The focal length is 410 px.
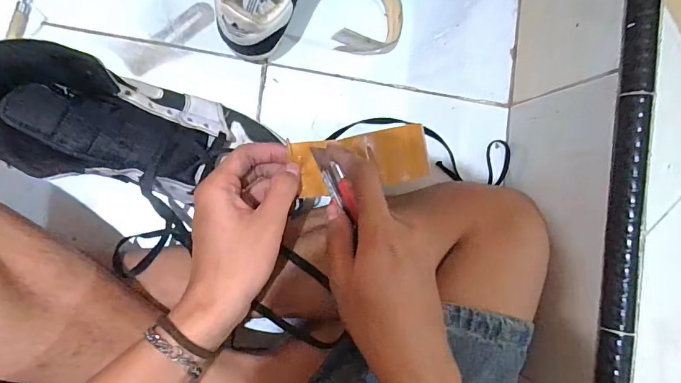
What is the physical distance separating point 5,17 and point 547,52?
0.534m

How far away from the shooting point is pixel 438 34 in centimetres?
47.4

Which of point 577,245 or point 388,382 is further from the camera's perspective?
point 577,245

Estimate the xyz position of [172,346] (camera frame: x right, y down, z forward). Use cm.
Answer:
(-10.4, 9.6, 25.5)

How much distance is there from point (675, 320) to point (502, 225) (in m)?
0.164

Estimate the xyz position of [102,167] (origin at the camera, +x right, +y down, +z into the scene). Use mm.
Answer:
(-185, -19, 318)

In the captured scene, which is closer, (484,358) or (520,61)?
(484,358)

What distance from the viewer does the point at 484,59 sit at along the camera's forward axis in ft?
1.607

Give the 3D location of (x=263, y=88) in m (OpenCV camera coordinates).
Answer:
(-0.081, -0.109, 0.431)

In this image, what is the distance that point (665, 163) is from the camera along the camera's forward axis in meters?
0.342

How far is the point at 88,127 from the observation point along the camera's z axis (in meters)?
0.324

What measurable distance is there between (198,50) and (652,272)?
46.0 centimetres

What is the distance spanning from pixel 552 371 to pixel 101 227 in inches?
17.99

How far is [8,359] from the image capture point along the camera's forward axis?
270mm

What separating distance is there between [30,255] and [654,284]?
1.592ft

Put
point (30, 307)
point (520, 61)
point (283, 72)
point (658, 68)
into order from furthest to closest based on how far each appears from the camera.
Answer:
point (520, 61) > point (283, 72) > point (658, 68) > point (30, 307)

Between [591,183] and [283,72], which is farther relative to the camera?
[283,72]

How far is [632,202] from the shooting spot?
34.4 centimetres

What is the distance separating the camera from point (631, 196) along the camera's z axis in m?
0.344

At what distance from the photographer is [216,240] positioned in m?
0.273

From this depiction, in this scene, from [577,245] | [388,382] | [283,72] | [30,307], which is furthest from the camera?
[283,72]

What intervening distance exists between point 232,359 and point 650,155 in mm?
393

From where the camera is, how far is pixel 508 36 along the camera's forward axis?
492mm
